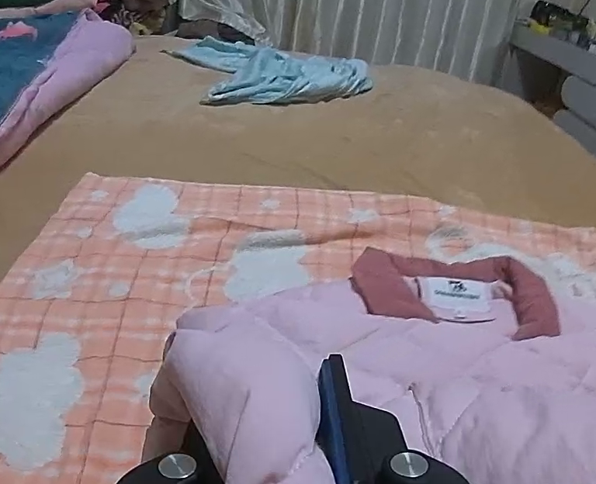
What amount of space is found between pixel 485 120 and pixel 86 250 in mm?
1090

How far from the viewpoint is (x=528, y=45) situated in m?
2.418

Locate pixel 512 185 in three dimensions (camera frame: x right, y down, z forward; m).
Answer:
(0.409, -0.110, 0.845)

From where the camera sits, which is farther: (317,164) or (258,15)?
(258,15)

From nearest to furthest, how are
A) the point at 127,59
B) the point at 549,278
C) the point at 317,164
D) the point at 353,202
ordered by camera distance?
the point at 549,278 → the point at 353,202 → the point at 317,164 → the point at 127,59

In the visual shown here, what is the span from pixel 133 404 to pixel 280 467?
32.0 centimetres

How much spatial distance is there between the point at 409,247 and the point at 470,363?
272 millimetres

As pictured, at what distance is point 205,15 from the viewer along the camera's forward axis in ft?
7.520

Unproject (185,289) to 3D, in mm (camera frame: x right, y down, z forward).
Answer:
(-116, 49, 485)

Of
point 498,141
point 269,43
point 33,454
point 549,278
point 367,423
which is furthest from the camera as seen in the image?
point 269,43

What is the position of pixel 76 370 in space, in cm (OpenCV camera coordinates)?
(-19.3, 11.1, 37.4)

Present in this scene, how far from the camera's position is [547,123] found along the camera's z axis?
137.6 cm

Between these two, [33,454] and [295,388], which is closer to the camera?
[295,388]

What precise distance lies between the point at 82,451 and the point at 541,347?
38.5 centimetres

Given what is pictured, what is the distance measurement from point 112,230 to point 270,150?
351 millimetres

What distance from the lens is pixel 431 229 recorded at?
63.9cm

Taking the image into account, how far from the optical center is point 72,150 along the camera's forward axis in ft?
2.387

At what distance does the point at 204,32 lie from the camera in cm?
215.8

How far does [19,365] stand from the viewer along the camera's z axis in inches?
14.42

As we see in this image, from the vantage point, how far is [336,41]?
255.1 centimetres

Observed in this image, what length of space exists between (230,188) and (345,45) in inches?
86.76

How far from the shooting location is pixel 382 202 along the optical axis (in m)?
0.682

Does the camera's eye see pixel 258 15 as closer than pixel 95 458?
No
